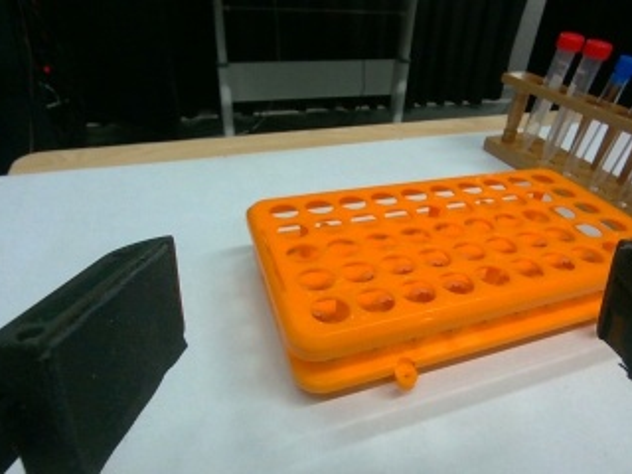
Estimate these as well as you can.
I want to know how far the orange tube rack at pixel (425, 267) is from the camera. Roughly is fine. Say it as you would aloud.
Twenty-two centimetres
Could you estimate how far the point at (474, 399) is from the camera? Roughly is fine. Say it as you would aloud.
Twenty-one centimetres
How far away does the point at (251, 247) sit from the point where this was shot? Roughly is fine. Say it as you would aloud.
Thirty-one centimetres
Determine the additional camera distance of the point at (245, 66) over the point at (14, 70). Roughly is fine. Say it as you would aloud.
Forty-seven centimetres
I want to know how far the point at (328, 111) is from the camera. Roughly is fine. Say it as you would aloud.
Two hundred twenty-nine centimetres
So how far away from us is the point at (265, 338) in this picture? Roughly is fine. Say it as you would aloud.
Twenty-four centimetres
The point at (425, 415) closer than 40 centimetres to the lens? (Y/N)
Y
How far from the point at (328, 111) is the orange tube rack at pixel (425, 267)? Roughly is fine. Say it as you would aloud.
Two hundred eighteen centimetres
